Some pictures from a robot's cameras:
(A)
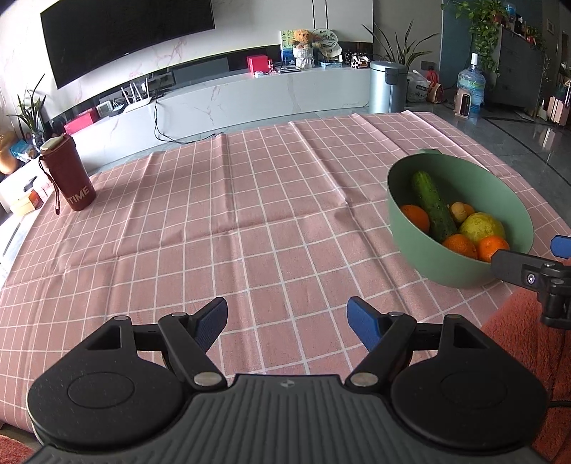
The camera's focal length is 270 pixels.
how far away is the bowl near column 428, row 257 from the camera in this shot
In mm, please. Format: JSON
{"answer_mm": 230}
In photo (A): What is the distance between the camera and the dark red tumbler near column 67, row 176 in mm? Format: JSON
{"answer_mm": 389}
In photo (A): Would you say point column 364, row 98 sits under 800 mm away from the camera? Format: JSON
{"answer": false}
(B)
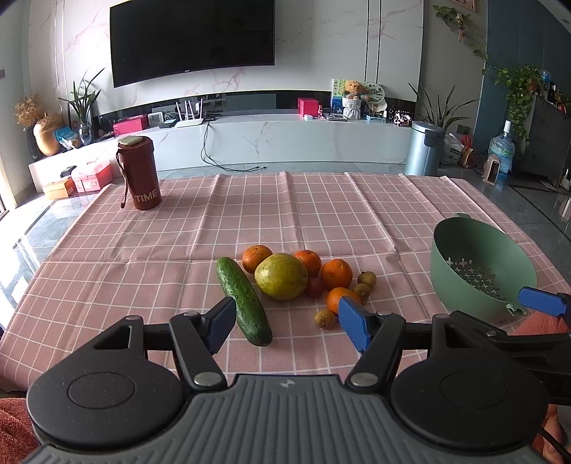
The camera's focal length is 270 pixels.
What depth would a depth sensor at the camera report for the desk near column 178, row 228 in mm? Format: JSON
{"answer_mm": 491}
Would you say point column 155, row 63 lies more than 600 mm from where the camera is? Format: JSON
{"answer": true}
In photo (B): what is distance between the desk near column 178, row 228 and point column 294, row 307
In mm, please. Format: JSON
{"answer_mm": 286}
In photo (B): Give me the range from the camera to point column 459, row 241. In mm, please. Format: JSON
{"answer_mm": 399}
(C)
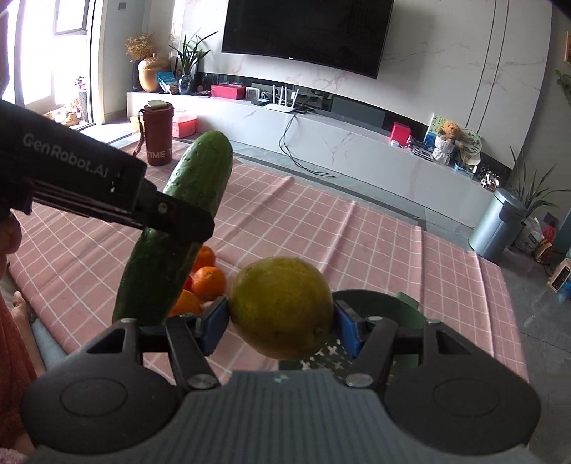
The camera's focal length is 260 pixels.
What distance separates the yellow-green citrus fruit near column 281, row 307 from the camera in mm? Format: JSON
{"answer_mm": 117}
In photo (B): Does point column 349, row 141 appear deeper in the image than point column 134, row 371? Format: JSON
{"answer": true}
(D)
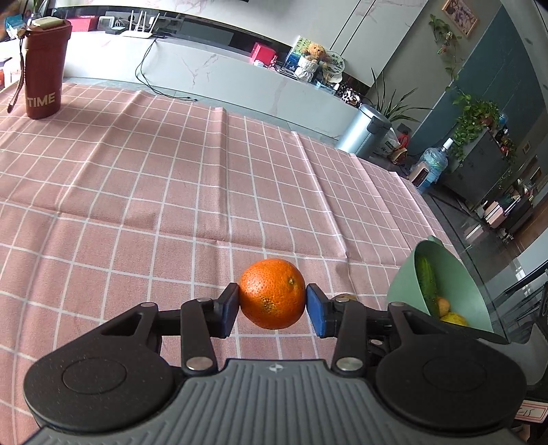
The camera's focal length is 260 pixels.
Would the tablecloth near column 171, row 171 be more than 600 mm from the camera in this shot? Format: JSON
{"answer": false}
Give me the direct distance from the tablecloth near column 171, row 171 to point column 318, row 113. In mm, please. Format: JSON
{"answer_mm": 1645}
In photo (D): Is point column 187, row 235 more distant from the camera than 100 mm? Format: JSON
{"answer": true}
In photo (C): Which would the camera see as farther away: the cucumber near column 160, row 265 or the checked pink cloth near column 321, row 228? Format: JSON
{"answer": "checked pink cloth"}
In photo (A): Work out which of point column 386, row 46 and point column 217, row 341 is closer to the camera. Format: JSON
{"answer": "point column 217, row 341"}
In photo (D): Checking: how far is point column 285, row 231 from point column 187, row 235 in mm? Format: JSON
{"answer_mm": 121}
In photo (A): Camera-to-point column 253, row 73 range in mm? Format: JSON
{"answer_mm": 1555}
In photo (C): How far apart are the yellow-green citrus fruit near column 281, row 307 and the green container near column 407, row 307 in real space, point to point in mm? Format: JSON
{"answer_mm": 228}
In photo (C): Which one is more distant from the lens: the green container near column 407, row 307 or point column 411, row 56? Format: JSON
{"answer": "point column 411, row 56"}
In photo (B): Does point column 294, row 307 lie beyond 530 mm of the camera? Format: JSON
{"answer": false}
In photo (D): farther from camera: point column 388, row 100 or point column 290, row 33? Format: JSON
{"answer": "point column 388, row 100"}
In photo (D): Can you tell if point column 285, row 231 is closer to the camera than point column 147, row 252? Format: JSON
{"answer": false}
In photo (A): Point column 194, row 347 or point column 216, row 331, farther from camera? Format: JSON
{"answer": "point column 216, row 331"}
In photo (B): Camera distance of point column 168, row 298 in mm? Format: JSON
{"answer_mm": 350}
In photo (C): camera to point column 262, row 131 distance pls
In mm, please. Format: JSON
{"answer_mm": 1807}
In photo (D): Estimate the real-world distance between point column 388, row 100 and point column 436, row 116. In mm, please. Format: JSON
{"answer_mm": 716}
